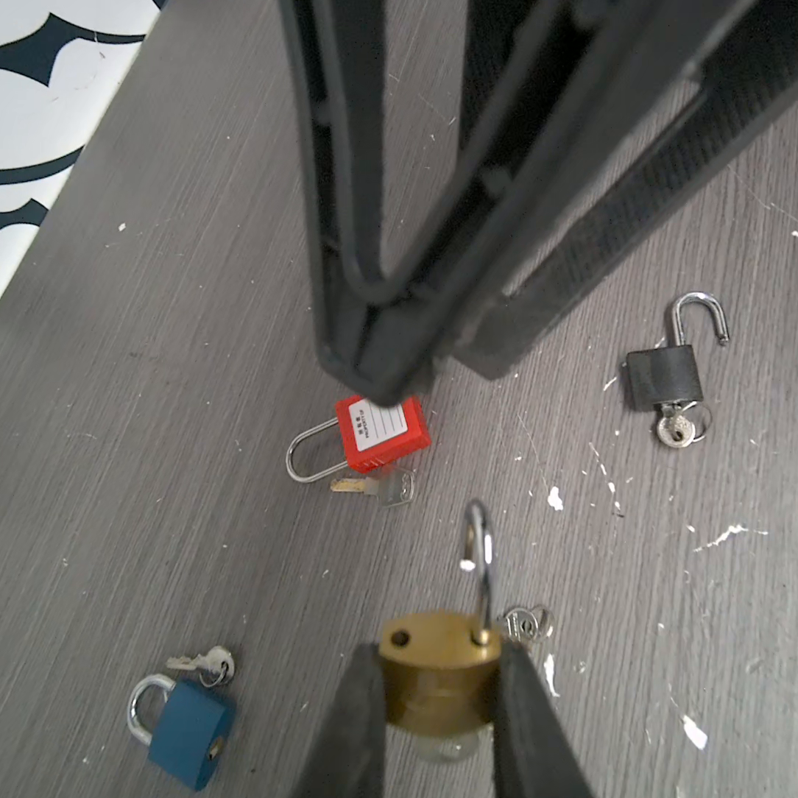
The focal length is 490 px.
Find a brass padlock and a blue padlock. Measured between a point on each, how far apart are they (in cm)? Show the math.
Brass padlock: at (440, 650), depth ≈ 8.5 cm
Blue padlock: at (185, 742), depth ≈ 25.3 cm
Gap in the image plane ≈ 18.2 cm
Depth gap = 25.3 − 8.5 = 16.8 cm
Distance = √(gap in the image plane² + depth gap²) = √(18.2² + 16.8²) = 24.8 cm
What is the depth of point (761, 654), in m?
0.210
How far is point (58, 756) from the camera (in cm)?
28.6
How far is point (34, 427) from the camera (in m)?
0.384
